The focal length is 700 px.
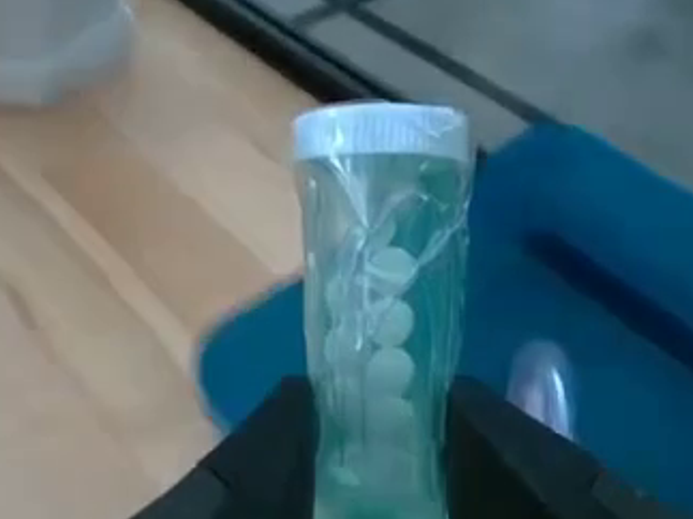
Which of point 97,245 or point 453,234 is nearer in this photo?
point 453,234

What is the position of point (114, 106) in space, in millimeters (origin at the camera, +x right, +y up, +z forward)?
(-130, 85, 384)

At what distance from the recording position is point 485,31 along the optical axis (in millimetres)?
2252

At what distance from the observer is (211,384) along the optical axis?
7.65 inches

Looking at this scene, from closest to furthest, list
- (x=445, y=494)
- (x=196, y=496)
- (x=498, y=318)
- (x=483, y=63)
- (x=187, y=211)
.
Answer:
1. (x=196, y=496)
2. (x=445, y=494)
3. (x=498, y=318)
4. (x=187, y=211)
5. (x=483, y=63)

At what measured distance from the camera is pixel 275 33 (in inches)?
16.45

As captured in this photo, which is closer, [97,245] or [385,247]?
[385,247]

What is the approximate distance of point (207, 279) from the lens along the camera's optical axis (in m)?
0.304

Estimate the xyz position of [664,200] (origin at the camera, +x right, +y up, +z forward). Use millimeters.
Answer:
(122, 22, 272)

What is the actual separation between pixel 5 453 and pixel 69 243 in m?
0.107

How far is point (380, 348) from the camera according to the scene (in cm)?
10.0

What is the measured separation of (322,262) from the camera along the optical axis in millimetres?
103

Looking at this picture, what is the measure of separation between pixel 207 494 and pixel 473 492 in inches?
1.40

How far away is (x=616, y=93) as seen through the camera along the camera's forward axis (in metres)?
2.063

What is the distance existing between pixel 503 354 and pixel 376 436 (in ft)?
0.648

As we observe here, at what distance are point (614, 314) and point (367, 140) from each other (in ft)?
0.787

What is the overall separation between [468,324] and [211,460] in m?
0.231

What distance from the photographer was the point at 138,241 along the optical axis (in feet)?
1.034

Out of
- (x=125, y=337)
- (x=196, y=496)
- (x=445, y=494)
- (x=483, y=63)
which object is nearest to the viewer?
(x=196, y=496)

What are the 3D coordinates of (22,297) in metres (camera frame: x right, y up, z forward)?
(-0.138, -0.016, 0.285)

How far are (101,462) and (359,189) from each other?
184mm

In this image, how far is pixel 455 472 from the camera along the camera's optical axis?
0.093 m

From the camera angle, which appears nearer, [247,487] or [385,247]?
[247,487]
